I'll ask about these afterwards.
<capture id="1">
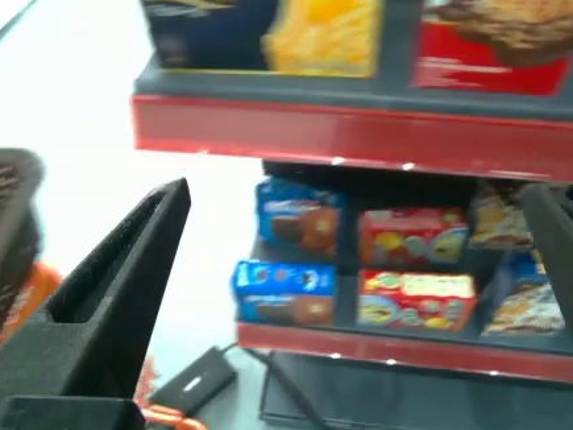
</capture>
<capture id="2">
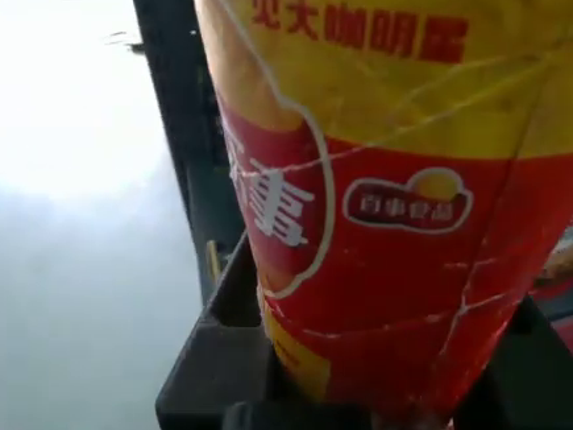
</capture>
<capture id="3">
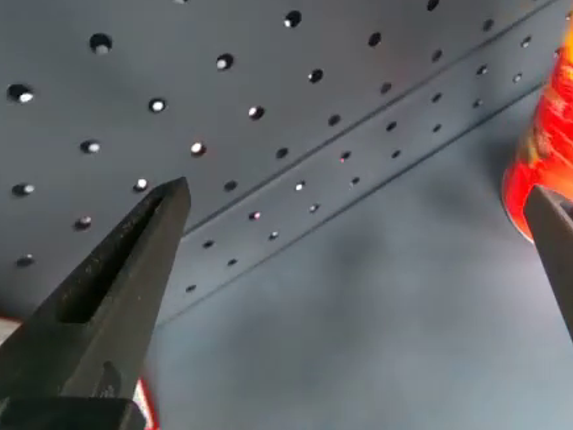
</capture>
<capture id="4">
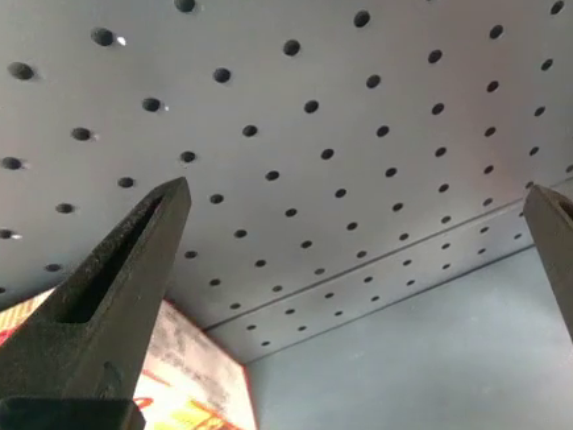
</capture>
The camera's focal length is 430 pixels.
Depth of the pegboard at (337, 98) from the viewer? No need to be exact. roughly 16 cm
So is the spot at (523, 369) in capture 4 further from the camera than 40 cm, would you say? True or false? false
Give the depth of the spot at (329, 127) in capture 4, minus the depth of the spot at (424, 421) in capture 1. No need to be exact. -70 cm
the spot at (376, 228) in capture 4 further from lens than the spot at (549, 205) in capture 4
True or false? true
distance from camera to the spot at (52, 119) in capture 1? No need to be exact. roughly 169 cm
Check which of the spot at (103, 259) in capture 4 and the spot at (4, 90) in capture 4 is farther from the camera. the spot at (4, 90) in capture 4
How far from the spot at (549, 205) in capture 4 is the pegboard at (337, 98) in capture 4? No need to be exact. roughly 9 cm
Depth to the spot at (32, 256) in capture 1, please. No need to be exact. roughly 38 cm
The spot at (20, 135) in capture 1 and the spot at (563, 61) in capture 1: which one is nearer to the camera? the spot at (563, 61) in capture 1
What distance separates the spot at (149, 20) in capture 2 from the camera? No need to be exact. roughly 41 cm
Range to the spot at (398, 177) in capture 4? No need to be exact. roughly 20 cm
